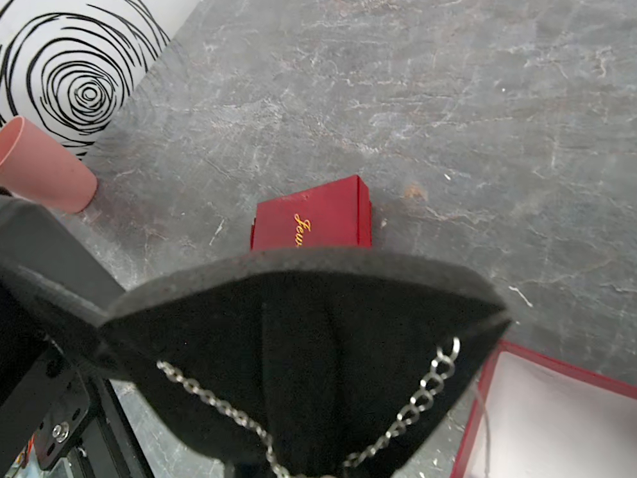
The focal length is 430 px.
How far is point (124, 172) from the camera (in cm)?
53.1
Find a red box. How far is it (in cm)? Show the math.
Location: (321, 216)
Edge pixels: (255, 214), (372, 211)
Size in pixels = √((372 - 255)² + (214 - 211)²) = 117 px
Actual size ≈ 8.8 cm
Distance from the camera = focal length × actual size / size in pixels = 430 × 8.8 / 117 = 32.3 cm
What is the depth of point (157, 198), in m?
0.47
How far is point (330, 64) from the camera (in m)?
0.41
